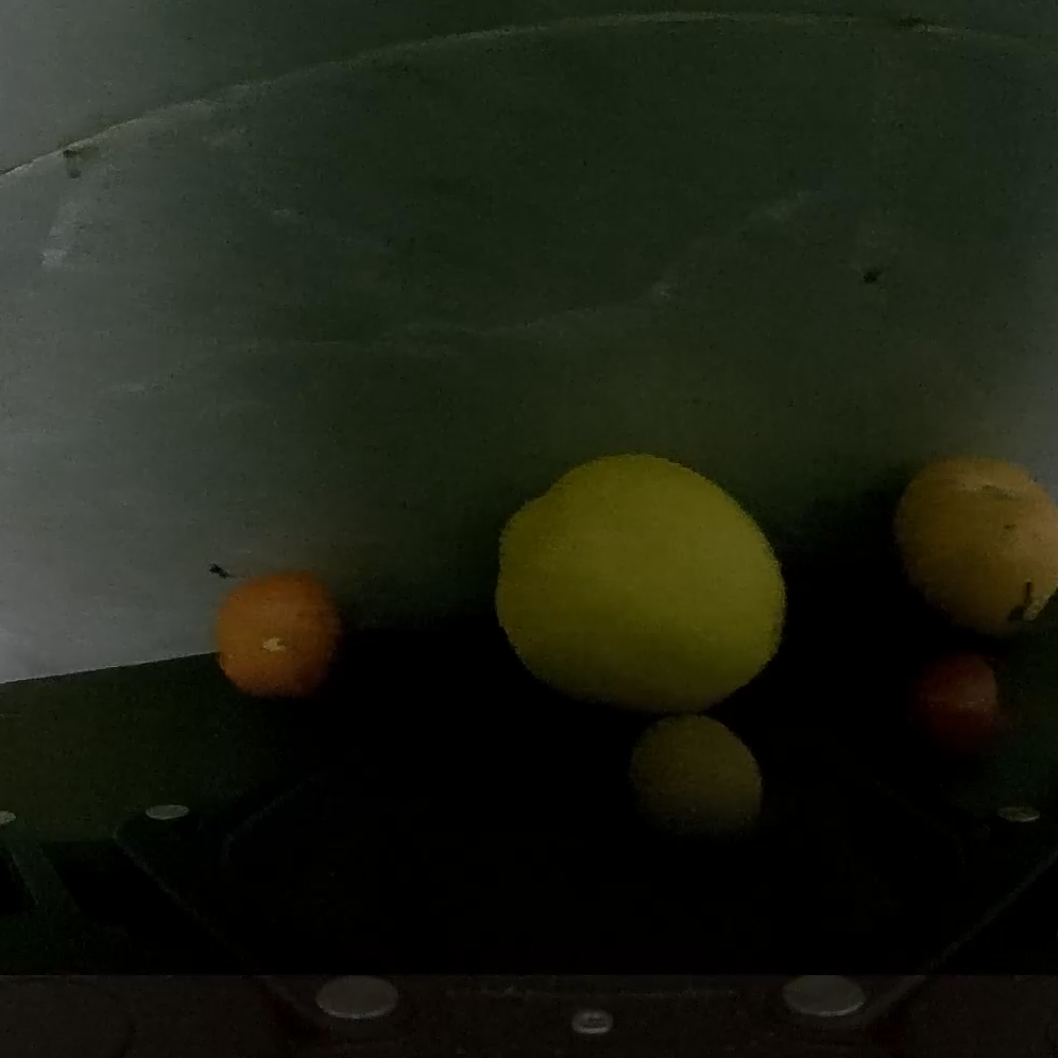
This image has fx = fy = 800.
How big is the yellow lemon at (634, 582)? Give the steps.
Actual span ~ 6.3 cm
Edges: (499, 570), (784, 596)
Apparent span = sqrt((784 - 499)**2 + (596 - 570)**2) = 286 px
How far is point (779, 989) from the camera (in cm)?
6.0
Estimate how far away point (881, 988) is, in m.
0.06
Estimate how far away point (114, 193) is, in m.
0.12
